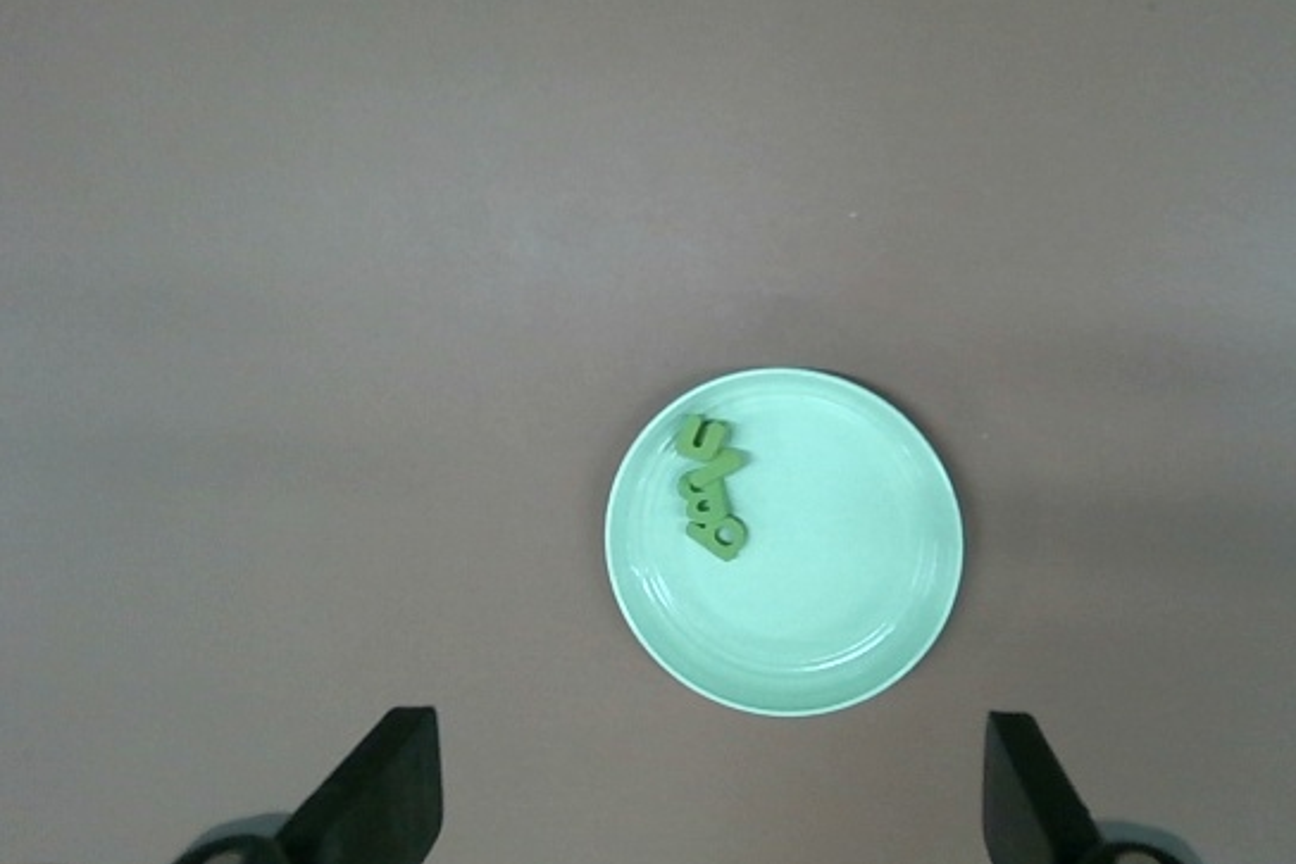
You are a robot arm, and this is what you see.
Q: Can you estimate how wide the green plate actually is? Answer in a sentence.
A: The green plate measures 0.200 meters across.
